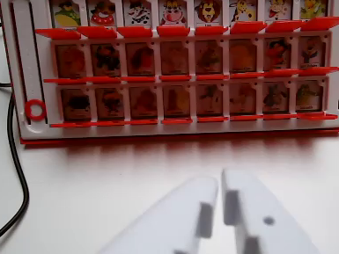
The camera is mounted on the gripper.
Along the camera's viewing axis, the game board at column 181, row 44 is 281 millimeters out.
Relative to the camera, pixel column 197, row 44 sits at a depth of 281 millimeters.
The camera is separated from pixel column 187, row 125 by 288 millimeters.
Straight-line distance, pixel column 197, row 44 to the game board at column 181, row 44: 15 millimeters.
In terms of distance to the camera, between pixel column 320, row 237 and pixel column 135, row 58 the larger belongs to pixel column 135, row 58.
